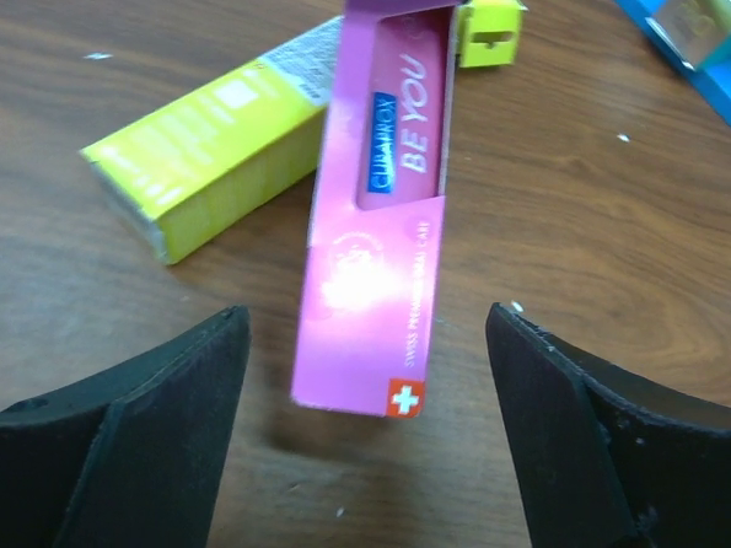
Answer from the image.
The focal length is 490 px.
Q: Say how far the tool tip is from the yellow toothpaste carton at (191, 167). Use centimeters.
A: About 7.6 cm from the yellow toothpaste carton at (191, 167).
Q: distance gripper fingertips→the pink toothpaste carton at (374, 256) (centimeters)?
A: I'd put it at 2.5 cm.
